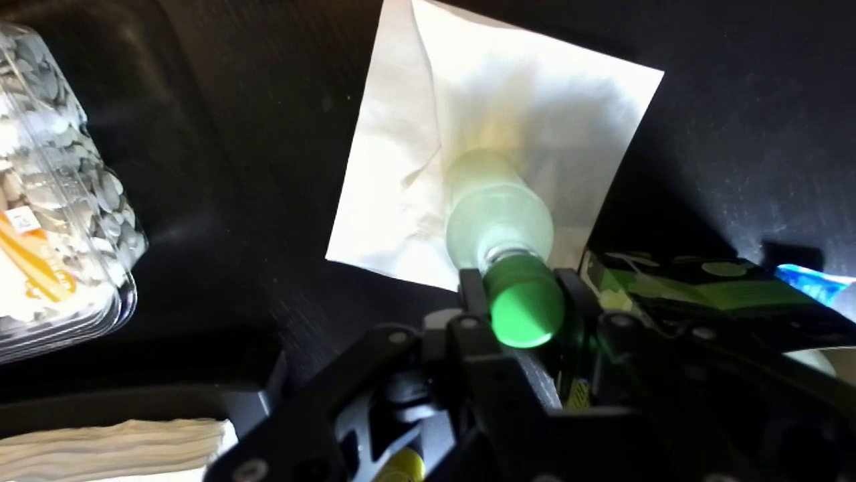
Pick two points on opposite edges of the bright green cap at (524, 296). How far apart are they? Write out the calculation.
Real span ≈ 3.2 cm
Edges: (517, 255), (534, 346)
Apparent span = √((534 − 517)² + (346 − 255)²) = 93 px
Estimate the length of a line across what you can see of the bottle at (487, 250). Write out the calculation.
Real span ≈ 4.4 cm
Edges: (450, 256), (552, 241)
Apparent span = √((552 − 450)² + (256 − 241)²) = 103 px
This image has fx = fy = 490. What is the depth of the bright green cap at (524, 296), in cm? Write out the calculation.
Depth = focal length × real span ÷ apparent span = 490 × 3.2 ÷ 93 = 16.9 cm
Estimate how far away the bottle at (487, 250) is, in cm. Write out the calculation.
Depth = focal length × real span ÷ apparent span = 490 × 4.4 ÷ 103 = 20.9 cm
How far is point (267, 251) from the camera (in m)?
0.320
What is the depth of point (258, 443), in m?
0.087
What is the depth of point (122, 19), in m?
0.270
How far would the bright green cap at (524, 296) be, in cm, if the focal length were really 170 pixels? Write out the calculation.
Depth = focal length × real span ÷ apparent span = 170 × 3.2 ÷ 93 = 5.8 cm
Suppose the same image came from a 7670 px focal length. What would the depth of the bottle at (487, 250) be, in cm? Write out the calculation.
Depth = focal length × real span ÷ apparent span = 7670 × 4.4 ÷ 103 = 327.7 cm
